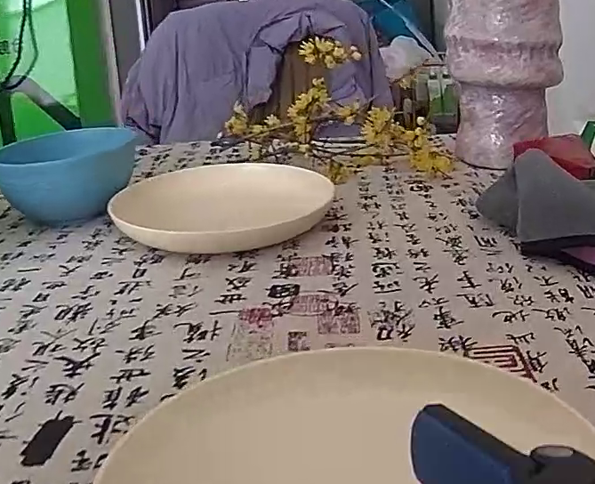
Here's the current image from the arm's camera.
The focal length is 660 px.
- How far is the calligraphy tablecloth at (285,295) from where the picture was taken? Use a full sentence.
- The calligraphy tablecloth at (285,295) is at a depth of 43.6 cm.
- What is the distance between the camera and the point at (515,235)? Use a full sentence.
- Seen from the camera, the point at (515,235) lies at a depth of 51.9 cm.
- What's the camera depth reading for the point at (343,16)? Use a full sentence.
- The point at (343,16) lies at roughly 129.2 cm from the camera.
